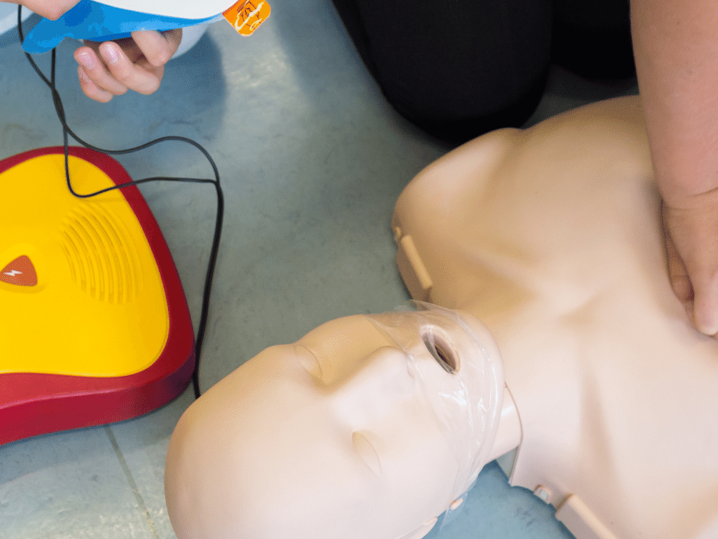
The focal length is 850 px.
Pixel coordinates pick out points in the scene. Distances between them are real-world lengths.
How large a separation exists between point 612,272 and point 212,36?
72 cm

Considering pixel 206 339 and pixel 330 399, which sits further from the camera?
pixel 206 339

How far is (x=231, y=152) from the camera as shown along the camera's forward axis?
46.0 inches

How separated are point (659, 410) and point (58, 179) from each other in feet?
2.40

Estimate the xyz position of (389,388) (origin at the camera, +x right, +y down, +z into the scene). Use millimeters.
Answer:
(25, 99, 712)

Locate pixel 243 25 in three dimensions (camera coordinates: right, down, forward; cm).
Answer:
(-10, -20, 71)

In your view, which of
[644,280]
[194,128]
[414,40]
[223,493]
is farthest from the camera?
[194,128]

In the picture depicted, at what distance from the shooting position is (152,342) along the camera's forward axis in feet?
3.14

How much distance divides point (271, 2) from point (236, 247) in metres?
0.40

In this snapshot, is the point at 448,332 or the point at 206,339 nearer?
the point at 448,332

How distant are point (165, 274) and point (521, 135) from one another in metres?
0.44

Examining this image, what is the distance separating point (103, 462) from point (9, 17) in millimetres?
618

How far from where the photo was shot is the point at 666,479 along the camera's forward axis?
78 cm

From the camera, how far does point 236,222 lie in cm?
112

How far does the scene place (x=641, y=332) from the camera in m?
0.79

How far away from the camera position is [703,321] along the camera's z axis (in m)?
0.76

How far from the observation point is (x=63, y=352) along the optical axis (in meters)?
0.93

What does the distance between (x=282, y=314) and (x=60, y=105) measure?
0.35 meters

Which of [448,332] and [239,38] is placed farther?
[239,38]

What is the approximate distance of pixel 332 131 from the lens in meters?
1.17

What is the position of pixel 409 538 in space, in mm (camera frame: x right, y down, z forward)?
(47, 251, 798)

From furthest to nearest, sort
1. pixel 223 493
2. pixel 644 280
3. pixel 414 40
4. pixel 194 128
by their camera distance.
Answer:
1. pixel 194 128
2. pixel 414 40
3. pixel 644 280
4. pixel 223 493

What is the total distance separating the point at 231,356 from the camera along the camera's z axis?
3.42 feet
